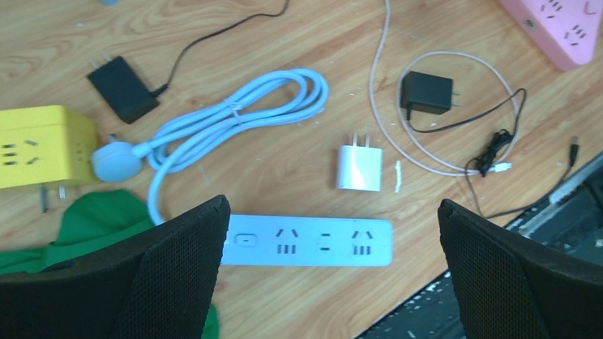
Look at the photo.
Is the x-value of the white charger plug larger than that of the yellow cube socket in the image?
yes

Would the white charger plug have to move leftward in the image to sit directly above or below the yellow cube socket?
yes

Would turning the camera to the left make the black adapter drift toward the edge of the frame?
yes

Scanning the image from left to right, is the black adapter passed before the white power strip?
no

